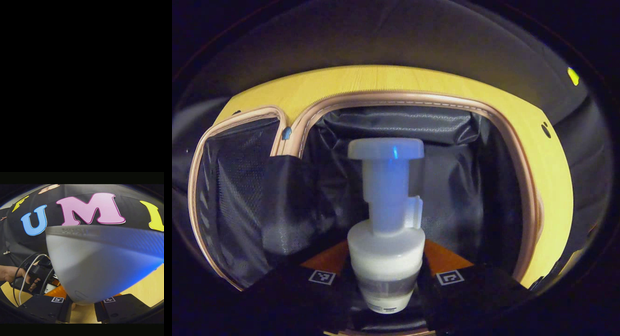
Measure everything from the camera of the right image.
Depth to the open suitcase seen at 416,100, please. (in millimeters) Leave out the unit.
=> 144
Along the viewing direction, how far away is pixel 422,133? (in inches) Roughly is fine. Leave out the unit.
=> 7
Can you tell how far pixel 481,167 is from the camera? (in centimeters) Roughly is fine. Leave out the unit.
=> 18
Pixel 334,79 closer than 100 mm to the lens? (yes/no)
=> No.
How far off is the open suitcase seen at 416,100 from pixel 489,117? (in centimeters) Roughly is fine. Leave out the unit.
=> 10
